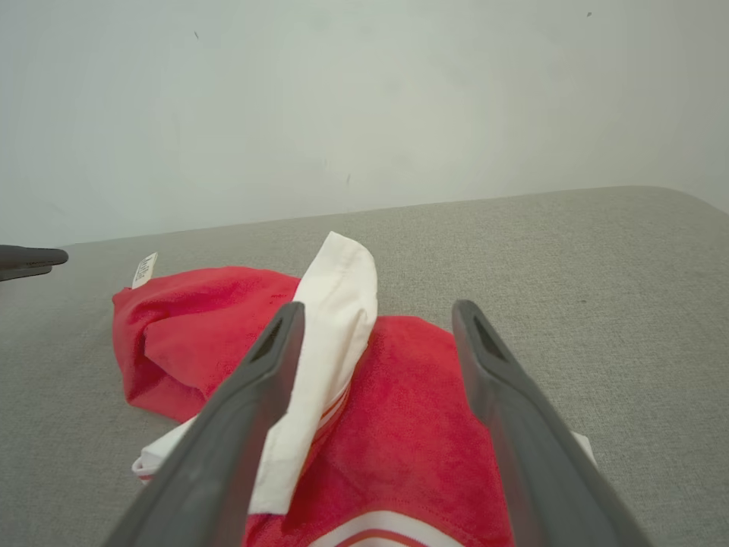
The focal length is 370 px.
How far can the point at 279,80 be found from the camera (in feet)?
1.903

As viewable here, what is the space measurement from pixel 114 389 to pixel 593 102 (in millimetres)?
676

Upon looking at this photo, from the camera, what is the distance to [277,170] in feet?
2.118

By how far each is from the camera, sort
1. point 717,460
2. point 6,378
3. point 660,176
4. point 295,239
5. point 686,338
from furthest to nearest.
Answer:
1. point 660,176
2. point 295,239
3. point 6,378
4. point 686,338
5. point 717,460

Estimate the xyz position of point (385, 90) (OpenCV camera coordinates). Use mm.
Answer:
(32, -270, 568)

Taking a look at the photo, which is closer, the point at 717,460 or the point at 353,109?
the point at 717,460

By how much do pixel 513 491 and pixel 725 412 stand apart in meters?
0.214

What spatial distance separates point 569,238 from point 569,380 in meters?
0.182

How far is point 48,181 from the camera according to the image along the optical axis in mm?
704

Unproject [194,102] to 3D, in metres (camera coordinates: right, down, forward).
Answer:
(-0.262, -0.264, 0.610)

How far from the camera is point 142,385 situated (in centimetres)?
24.0

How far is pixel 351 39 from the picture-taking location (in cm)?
54.3

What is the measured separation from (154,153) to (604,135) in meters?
0.728

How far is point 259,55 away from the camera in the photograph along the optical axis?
0.568m

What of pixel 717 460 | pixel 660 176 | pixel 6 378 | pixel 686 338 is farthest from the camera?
pixel 660 176

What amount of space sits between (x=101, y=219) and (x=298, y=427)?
757 millimetres

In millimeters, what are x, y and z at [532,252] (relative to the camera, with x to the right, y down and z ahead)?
(155, -20, 333)

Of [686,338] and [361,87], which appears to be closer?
[686,338]

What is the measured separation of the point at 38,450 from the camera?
248 millimetres

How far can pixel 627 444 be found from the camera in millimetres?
180

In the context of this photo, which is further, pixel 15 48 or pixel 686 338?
pixel 15 48

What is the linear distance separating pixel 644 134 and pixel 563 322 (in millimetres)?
478

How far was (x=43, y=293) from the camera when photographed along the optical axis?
426 millimetres
